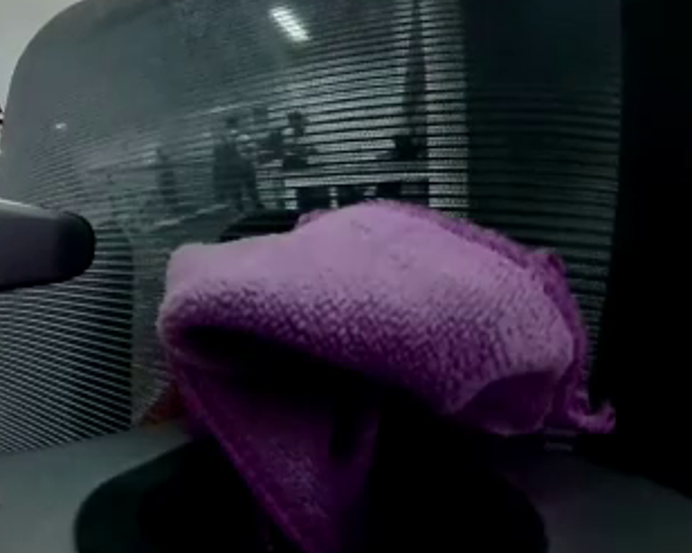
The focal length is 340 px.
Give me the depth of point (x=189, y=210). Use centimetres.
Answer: 14.6 cm.
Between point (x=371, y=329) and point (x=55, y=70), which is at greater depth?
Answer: Point (x=55, y=70).
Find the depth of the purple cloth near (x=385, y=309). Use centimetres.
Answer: 5.0 cm.
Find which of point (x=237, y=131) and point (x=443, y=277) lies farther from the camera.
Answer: Point (x=237, y=131).
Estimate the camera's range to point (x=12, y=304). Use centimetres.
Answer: 18.0 cm.
